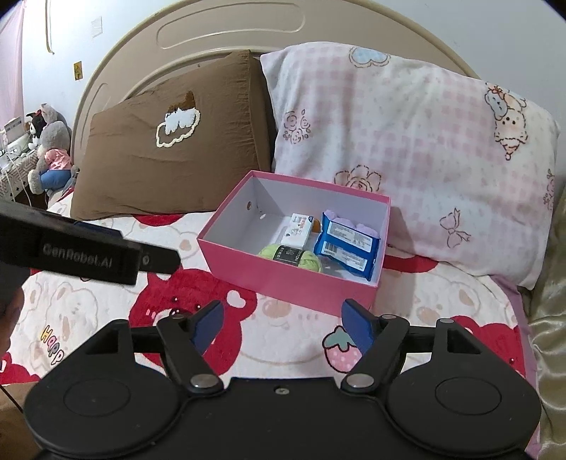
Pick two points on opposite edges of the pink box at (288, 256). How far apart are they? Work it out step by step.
Real span ≈ 23.1 cm
Edges: (279, 300), (305, 179)
Span in the image = sqrt((305 - 279)^2 + (300 - 179)^2) = 124 px
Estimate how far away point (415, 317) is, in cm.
39.5
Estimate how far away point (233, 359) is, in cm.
37.3
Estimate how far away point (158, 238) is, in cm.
56.3
